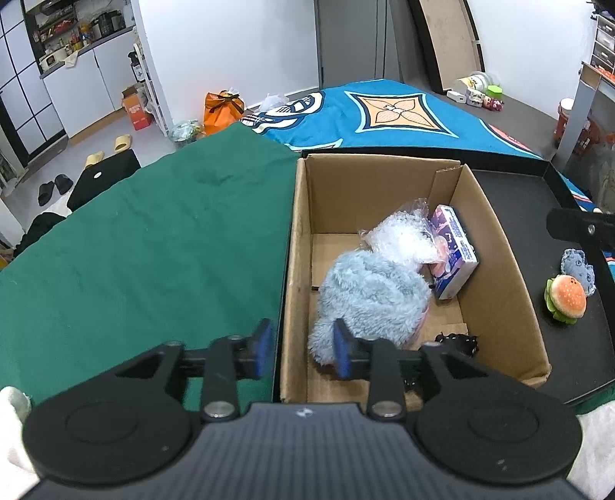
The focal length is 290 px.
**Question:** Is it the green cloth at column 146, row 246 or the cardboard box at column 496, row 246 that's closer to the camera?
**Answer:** The cardboard box

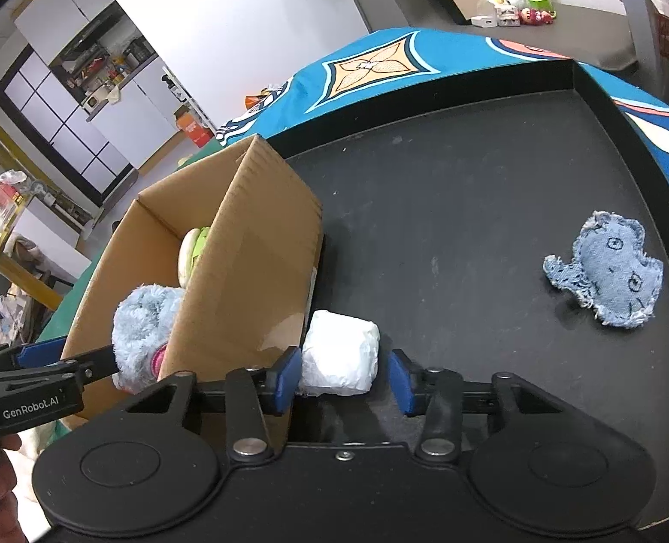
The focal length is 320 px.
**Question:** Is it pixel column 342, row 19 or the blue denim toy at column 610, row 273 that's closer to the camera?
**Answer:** The blue denim toy at column 610, row 273

